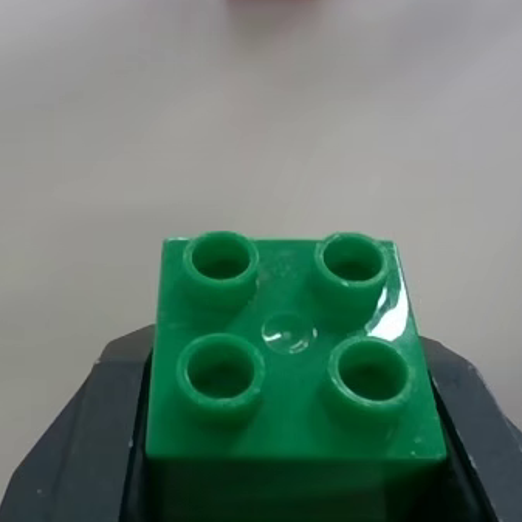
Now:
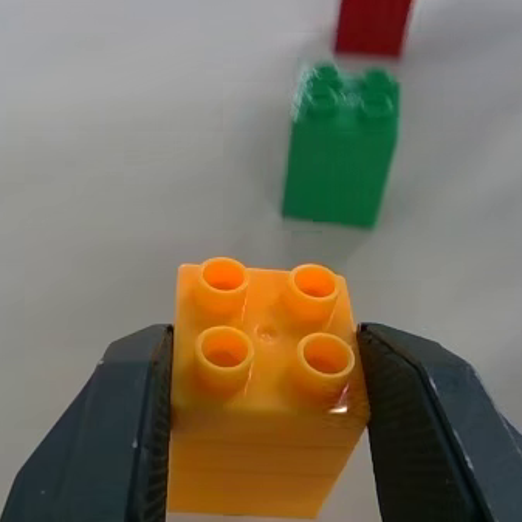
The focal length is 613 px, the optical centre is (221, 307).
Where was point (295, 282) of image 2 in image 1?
moved
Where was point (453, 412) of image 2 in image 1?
on the gripper
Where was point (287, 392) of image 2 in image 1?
moved
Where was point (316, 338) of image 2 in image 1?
moved
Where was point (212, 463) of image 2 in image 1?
moved
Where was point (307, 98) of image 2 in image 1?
moved
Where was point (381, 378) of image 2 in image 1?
on the gripper
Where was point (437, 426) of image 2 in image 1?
on the gripper
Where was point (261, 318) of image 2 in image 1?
moved
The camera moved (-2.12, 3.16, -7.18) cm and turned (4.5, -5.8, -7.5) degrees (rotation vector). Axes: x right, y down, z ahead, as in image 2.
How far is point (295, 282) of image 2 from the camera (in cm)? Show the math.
Same point in image 1: it moved, so can't triangulate
Estimated depth ≈ 10.6 cm
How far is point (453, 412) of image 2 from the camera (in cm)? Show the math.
Same point in image 1: it moves with the camera, so can't triangulate
Estimated depth ≈ 7.0 cm
